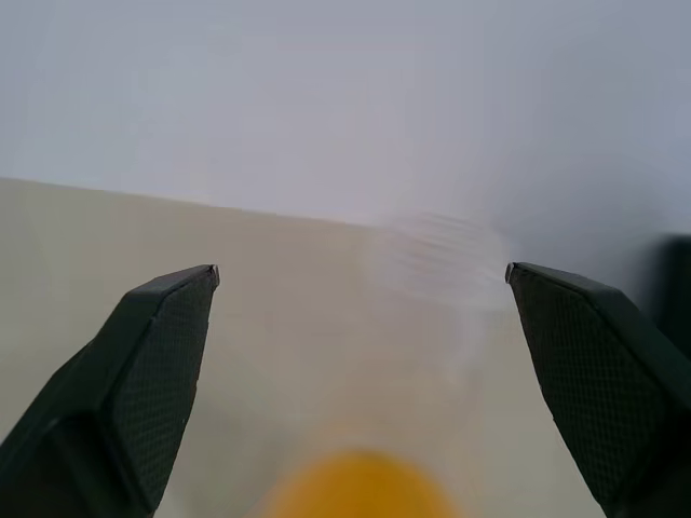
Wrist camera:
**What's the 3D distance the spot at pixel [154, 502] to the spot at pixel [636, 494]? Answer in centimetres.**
Approx. 7.3 cm.

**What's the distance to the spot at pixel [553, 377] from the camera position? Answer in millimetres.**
Approx. 81 mm.

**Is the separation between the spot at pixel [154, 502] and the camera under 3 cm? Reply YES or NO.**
NO.

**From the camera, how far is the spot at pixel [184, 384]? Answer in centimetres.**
Approx. 7.8 cm.

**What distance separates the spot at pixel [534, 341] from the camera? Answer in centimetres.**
Approx. 8.9 cm.

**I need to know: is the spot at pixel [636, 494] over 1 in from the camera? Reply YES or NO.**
YES.

